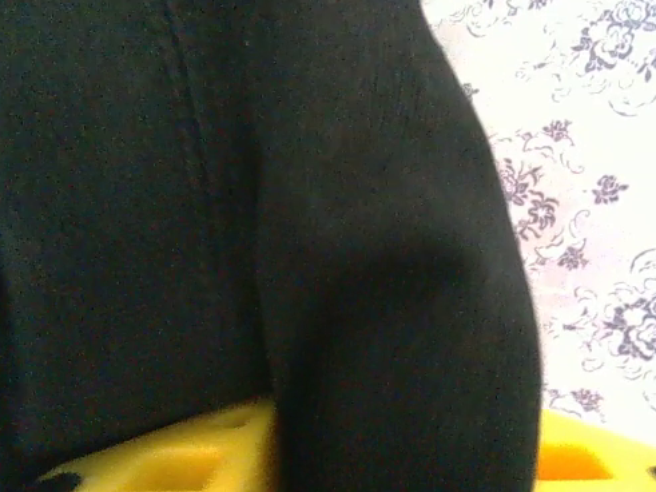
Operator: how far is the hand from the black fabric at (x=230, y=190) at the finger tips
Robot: 4.7 centimetres, roughly.
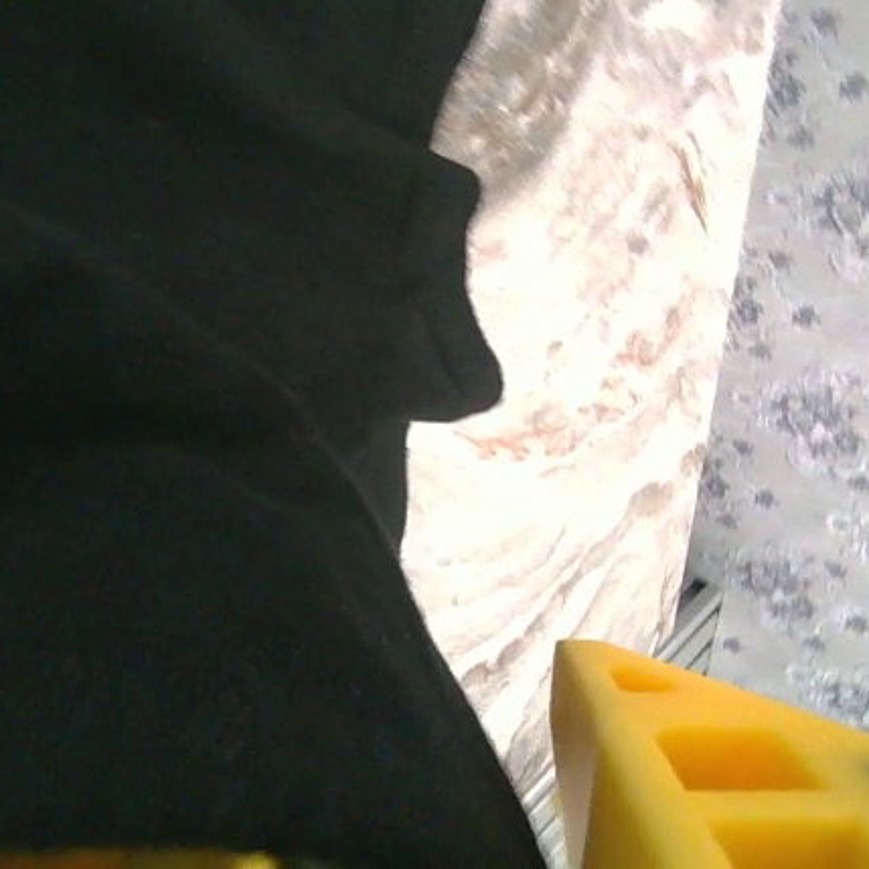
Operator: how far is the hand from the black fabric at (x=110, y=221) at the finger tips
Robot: 9.1 centimetres, roughly.
